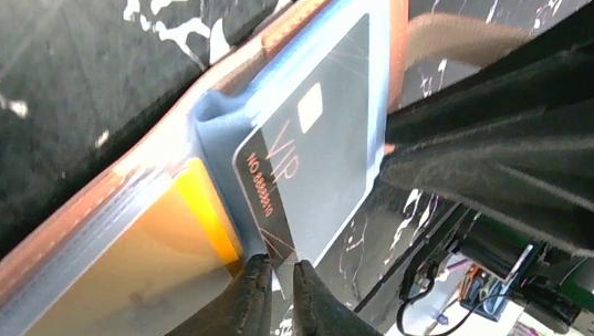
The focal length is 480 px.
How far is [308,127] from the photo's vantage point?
12.6 cm

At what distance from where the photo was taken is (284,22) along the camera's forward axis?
0.376 feet

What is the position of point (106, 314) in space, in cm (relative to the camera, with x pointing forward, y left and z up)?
(10.5, 4.3, -3.3)

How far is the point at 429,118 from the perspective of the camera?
0.170 metres

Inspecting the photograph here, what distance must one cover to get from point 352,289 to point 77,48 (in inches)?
9.74

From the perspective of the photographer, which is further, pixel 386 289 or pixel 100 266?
pixel 386 289

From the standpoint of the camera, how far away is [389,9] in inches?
5.69

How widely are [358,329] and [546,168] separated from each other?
0.334ft

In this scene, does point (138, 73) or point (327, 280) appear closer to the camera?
point (138, 73)

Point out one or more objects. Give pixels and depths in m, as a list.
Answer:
- dark credit card marked VIP (315, 159): 0.139 m

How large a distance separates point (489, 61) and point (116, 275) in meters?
0.148

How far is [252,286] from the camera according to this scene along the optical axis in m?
0.114

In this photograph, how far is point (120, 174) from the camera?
0.095 metres

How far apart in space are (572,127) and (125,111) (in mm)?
116

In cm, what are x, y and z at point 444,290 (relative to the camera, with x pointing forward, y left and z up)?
(65.9, -20.6, -17.1)

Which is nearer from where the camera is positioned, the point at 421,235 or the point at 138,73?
the point at 138,73

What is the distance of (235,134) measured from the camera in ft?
0.341

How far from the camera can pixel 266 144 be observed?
112mm
